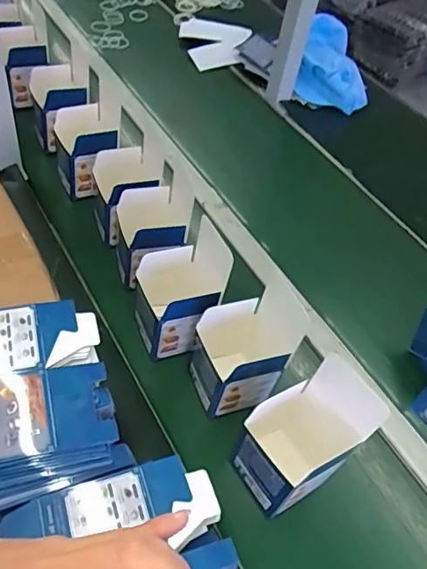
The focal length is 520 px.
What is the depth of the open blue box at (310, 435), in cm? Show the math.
Edges: (243, 481), (372, 388)
Physical span ~ 17.7 cm
Span in pixels = sqrt((372 - 243)**2 + (481 - 388)**2) = 159 px
Distance = focal length * physical span / span in pixels = 520 * 17.7 / 159 = 57.9 cm
